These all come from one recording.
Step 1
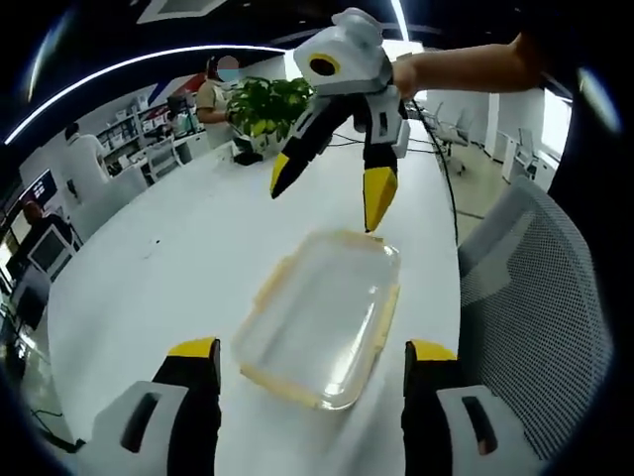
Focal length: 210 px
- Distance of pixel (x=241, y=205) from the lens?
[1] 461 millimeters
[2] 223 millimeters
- 1
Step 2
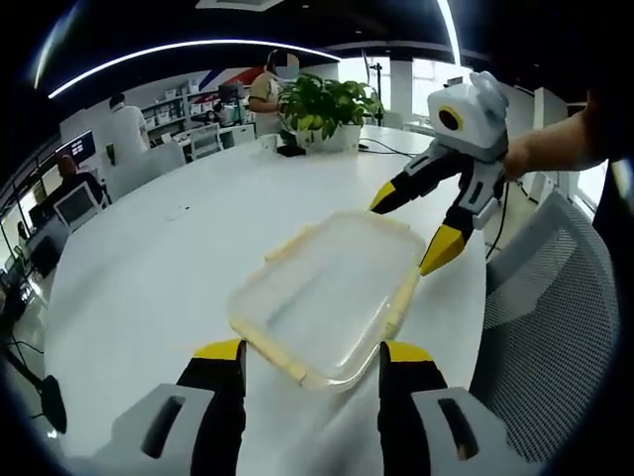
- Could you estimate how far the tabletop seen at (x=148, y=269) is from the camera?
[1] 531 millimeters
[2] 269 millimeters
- 2
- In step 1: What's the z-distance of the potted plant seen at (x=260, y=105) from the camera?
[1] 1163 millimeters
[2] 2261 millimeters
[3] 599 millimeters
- 3
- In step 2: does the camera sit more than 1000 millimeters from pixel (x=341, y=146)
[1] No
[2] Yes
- 1
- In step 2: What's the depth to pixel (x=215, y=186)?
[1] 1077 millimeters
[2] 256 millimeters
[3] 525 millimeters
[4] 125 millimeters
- 3
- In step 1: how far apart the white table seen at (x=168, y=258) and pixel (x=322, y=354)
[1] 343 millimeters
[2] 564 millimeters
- 1
